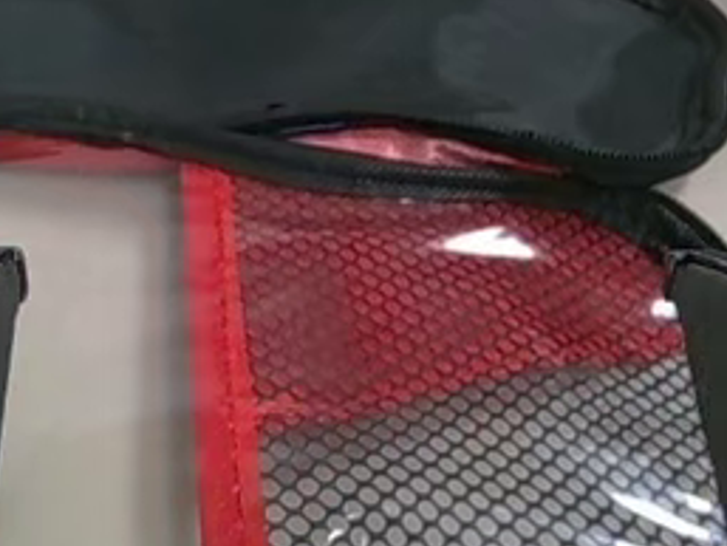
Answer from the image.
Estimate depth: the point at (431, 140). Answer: 26.5 centimeters.
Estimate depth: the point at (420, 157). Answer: 26.2 centimeters.
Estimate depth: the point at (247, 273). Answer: 23.7 centimeters.
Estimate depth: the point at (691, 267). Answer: 10.6 centimeters.
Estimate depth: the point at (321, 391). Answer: 21.5 centimeters.
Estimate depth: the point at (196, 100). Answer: 29.2 centimeters.
